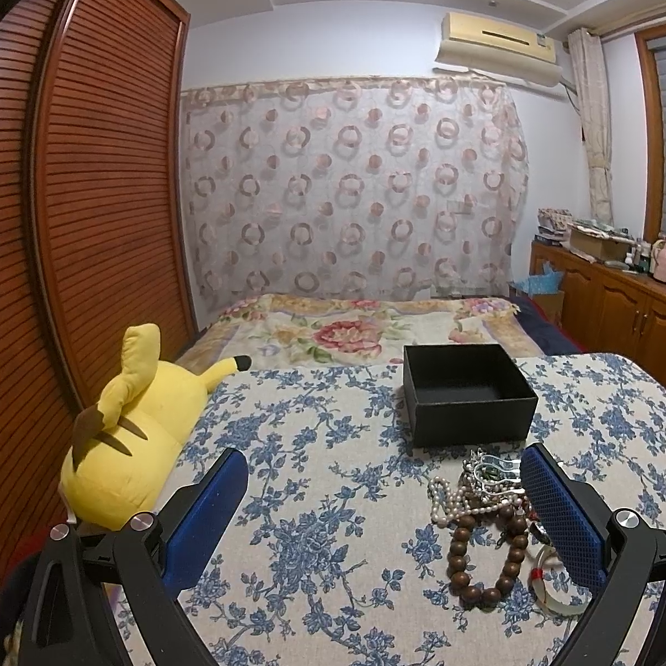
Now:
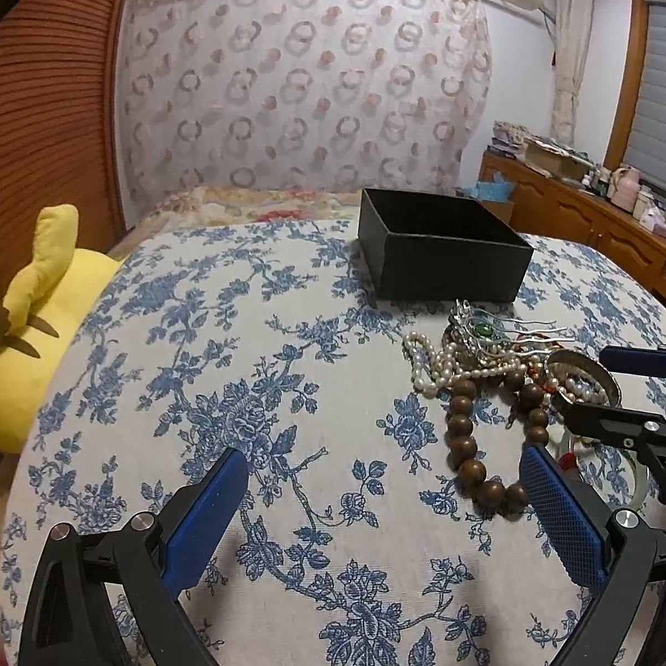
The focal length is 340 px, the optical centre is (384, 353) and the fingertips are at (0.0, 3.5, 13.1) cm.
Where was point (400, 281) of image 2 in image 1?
[430, 434]
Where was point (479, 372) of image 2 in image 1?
[478, 510]
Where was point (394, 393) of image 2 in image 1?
[417, 524]
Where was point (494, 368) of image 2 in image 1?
[490, 506]
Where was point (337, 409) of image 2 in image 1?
[376, 535]
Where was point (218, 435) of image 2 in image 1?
[295, 547]
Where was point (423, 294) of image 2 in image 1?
[450, 441]
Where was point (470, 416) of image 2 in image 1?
[467, 541]
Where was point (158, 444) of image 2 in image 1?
[253, 550]
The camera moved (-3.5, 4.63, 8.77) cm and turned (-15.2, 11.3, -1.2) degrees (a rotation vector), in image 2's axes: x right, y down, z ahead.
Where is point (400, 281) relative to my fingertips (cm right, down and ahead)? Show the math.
Match in image 1: (430, 434)
Lens distortion: too large to triangulate
Depth by eye ≈ 25.3 cm
Right of the camera = (x − centre x) × depth ÷ focal length = (400 − 384) × 25.3 ÷ 340 = 1.2 cm
Down from the camera = (y − centre y) × depth ÷ focal length = (281 − 353) × 25.3 ÷ 340 = -5.4 cm
From the fingertips = (right, down, depth) − fingertips = (1.2, -5.4, 25.3) − (0.0, 3.5, 13.1) = (1.2, -8.9, 12.2) cm
Between the fingers? no
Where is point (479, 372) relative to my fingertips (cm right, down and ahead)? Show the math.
Match in image 1: (478, 510)
Lens distortion: too large to triangulate
Depth by eye ≈ 19.4 cm
Right of the camera ≈ 5.6 cm
Down from the camera ≈ 1.1 cm
From the fingertips = (right, down, depth) − fingertips = (5.6, 1.1, 19.4) − (0.0, 3.5, 13.1) = (5.6, -2.4, 6.3) cm
Between the fingers? no
